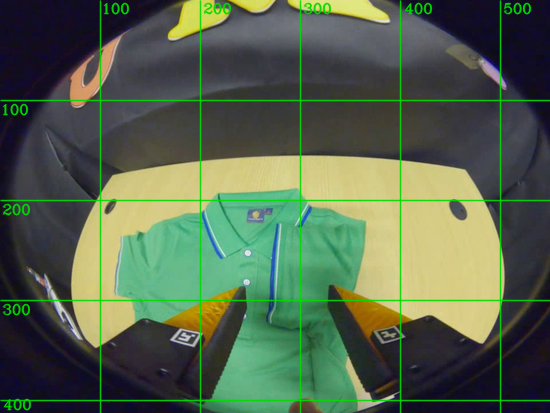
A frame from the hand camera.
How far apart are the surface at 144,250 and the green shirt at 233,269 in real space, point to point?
~191 mm
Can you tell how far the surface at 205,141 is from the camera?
~355 mm
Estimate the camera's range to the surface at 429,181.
~301 mm
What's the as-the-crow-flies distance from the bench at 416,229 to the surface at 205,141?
~454 mm
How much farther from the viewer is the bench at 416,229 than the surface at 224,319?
~154 mm
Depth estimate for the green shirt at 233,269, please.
~241 mm
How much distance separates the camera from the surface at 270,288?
~218 mm
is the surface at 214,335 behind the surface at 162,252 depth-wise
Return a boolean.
False
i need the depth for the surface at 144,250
~272 mm
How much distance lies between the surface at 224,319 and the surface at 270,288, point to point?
~139 mm
